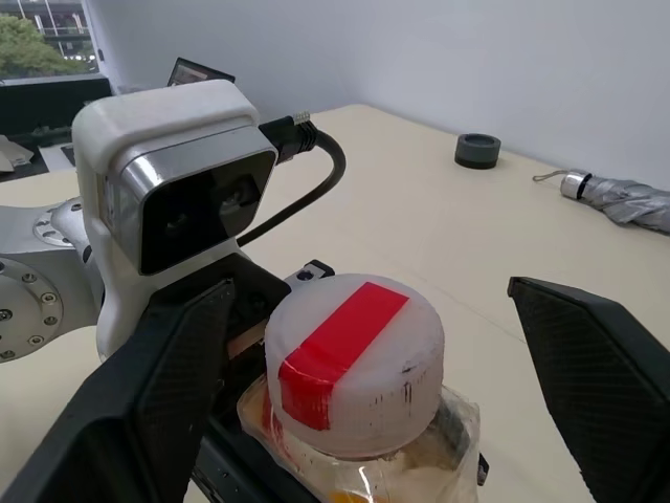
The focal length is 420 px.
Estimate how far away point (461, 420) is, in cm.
10.6
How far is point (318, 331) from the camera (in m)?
0.091
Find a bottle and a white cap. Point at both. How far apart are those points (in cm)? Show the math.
Bottle: at (352, 409), depth: about 8.0 cm
White cap: at (354, 341), depth: about 8.9 cm
Difference in the image plane: about 1.1 cm
Depth difference = 8.9 - 8.0 = 0.9 cm
Straight-line distance = sqrt(difference in the image plane^2 + depth difference^2) = sqrt(1.1^2 + 0.9^2) = 1.4 cm
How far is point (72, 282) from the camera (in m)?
0.186
